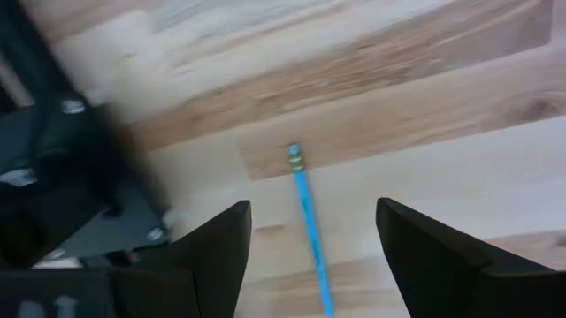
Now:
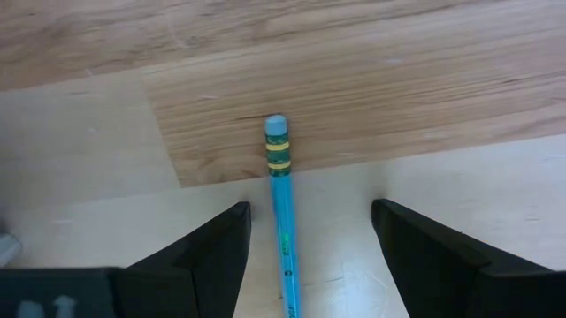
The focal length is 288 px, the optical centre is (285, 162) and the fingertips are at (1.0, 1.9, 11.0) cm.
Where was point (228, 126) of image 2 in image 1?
[272, 150]
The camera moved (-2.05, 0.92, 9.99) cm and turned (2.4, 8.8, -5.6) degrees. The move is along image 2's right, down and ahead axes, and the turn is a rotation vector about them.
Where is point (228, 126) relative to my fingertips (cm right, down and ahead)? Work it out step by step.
Same point in image 1: (272, 150)
Lens distortion: small
Corrected for the turn = (272, 150) rotated by (-2.4, -8.8, 5.6) degrees = (228, 159)
Parallax in y = 159 - 126 = 33 px
Pixels from centre = 159 - 162 = -3 px
Depth = (focal length * move down - pixels from centre * move ahead) / parallax = (288 * 0.92 - (-3) * 9.99) / 33 = (264.96 - (-29.97)) / 33 = 294.93 / 33 = 8.9 cm
Right of the camera = (x - centre x) * depth / focal length = (228 - 285) * 8.9 / 288 = -1.8 cm
Down from the camera = (y - centre y) * depth / focal length = (126 - 162) * 8.9 / 288 = -1.1 cm
From the fingertips = (right, down, depth) - fingertips = (-1.8, -1.1, 8.9) - (1.0, 1.9, 11.0) = (-2.8, -3.0, -2.1) cm
Is that point where the fingertips would close? no
